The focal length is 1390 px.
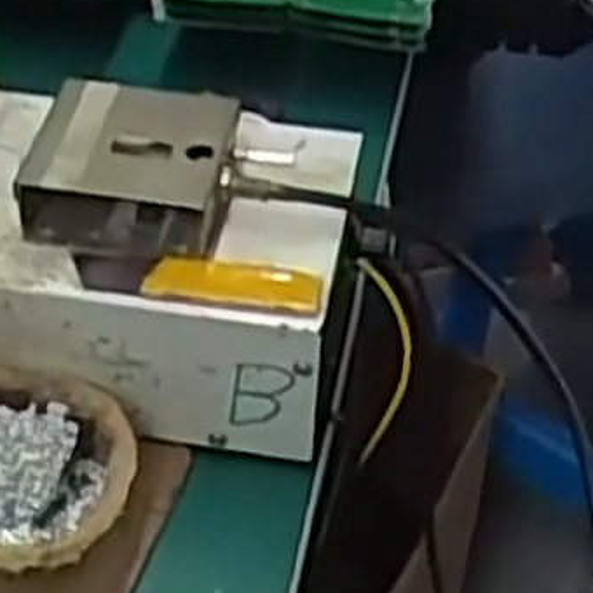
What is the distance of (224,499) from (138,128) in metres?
0.136

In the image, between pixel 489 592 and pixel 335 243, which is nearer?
pixel 335 243

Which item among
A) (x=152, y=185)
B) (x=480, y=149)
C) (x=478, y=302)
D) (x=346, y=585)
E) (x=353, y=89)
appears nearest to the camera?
(x=152, y=185)

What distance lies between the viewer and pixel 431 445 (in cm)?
106.6

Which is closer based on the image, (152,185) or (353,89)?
(152,185)

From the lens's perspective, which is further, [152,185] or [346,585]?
[346,585]

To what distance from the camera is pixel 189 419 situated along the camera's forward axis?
484 millimetres

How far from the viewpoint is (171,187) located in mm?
453

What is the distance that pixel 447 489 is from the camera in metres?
1.057

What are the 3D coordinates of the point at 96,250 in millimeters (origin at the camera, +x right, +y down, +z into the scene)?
(-68, -16, 468)

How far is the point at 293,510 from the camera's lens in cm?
50.2

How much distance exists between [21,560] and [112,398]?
72 mm

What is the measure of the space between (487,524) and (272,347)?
81.1 centimetres

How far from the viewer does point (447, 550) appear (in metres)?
1.082

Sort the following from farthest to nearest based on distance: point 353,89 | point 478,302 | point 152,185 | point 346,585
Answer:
1. point 478,302
2. point 346,585
3. point 353,89
4. point 152,185

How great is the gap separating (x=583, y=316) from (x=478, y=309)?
0.387ft

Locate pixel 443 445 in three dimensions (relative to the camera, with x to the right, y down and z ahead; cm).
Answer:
(11.1, 11.2, 106.4)

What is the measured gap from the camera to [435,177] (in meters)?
1.032

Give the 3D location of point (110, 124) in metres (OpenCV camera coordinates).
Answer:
(-0.065, -0.060, 0.486)

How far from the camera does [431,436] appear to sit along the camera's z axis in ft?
3.477

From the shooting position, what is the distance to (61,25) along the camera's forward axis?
68.3 cm

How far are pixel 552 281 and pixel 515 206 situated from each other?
0.387 metres

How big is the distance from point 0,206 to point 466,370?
1.903ft
